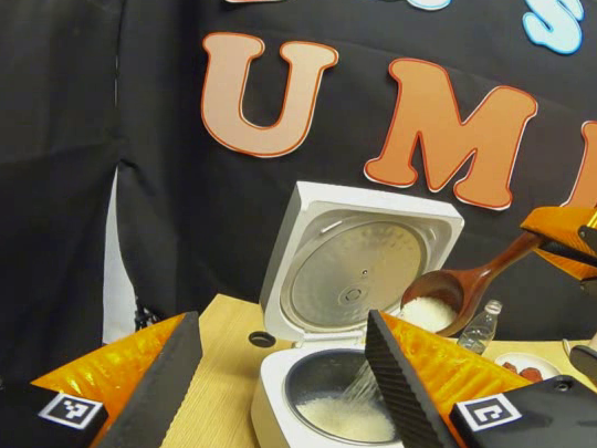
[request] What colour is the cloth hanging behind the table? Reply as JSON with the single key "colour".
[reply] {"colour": "black"}
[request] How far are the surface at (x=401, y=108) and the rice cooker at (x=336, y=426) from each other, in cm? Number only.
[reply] 69.4
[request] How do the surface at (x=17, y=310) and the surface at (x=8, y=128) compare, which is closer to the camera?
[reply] surface at (x=8, y=128)
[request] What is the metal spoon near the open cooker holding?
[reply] The spoon is wooden, not metal; it holds white rice.
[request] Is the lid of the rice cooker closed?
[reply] No, it's open.
